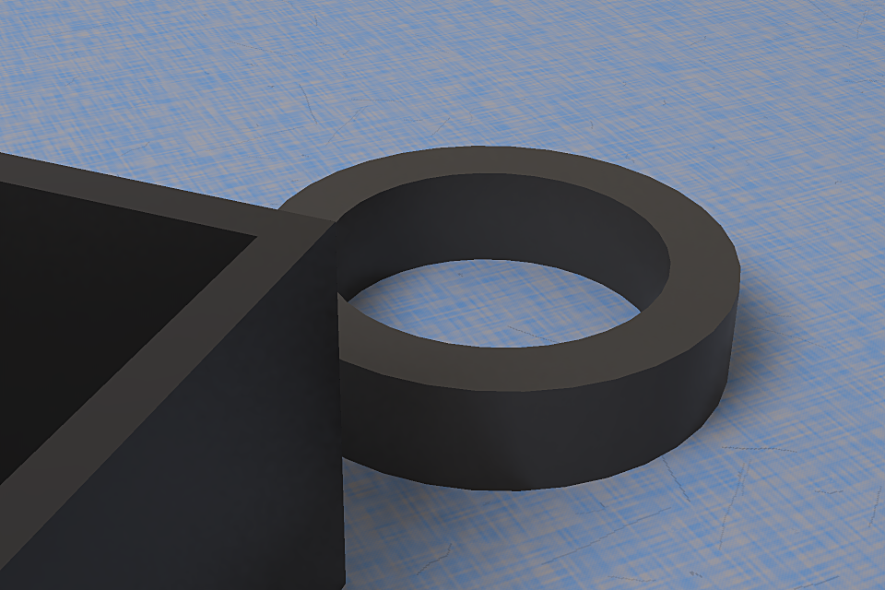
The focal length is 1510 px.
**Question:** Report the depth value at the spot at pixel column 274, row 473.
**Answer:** ~23.3 centimeters.

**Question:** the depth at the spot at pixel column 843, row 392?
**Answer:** ~32.8 centimeters.

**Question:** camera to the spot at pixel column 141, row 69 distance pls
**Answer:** ~47.4 centimeters.

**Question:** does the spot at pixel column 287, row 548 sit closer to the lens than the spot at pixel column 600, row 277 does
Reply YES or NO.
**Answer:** YES.

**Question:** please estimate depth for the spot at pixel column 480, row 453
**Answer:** ~29.3 centimeters.

